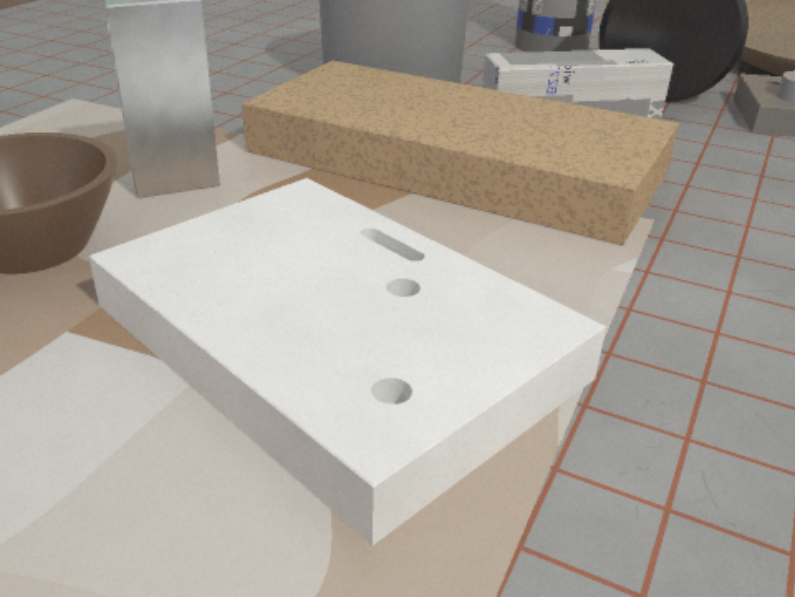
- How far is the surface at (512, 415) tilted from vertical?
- 0°.
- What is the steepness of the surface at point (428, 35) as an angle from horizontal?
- 88°.
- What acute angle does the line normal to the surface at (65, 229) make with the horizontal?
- 27°.
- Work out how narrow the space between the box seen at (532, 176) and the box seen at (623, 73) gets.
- 1.5 cm.
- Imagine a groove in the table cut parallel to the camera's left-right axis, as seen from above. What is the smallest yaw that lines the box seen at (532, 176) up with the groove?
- 28°.
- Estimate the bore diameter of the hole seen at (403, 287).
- 1.2 cm.
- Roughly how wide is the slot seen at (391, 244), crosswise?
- 0.8 cm.
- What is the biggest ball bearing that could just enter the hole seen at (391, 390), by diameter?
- 1.2 cm.
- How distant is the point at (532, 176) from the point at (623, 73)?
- 14.9 cm.
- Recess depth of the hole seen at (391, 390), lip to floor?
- 0.9 cm.
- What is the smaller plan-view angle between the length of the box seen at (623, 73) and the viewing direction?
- 79°.
